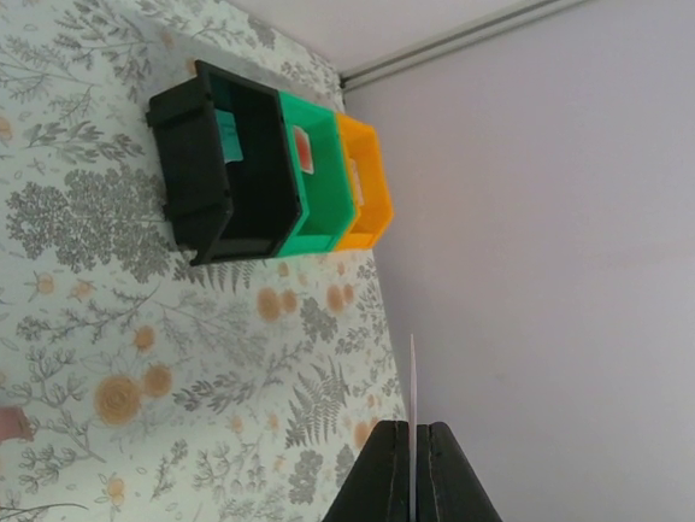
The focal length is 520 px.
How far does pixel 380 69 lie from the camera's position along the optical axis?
92.2 centimetres

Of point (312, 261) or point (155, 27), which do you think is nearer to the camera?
point (155, 27)

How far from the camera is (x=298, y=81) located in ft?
2.559

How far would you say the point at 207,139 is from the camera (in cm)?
48.4

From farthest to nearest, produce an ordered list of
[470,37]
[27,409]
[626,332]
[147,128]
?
1. [470,37]
2. [626,332]
3. [147,128]
4. [27,409]

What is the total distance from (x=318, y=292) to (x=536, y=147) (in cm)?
42.3

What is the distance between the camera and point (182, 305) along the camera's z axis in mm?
514

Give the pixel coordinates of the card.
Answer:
[412,375]

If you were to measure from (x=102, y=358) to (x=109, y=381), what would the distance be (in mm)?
19

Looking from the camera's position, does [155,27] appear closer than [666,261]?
Yes

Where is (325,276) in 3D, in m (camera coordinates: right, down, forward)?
(-0.028, 0.022, 0.741)

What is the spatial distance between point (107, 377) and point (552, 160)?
2.250ft

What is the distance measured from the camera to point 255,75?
0.690m

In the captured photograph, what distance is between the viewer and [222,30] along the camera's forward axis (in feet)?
2.134

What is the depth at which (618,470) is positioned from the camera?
779mm

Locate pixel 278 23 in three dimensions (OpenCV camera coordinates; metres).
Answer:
(-0.096, -0.337, 0.751)

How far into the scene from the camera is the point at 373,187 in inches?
31.14

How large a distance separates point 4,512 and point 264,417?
0.838ft
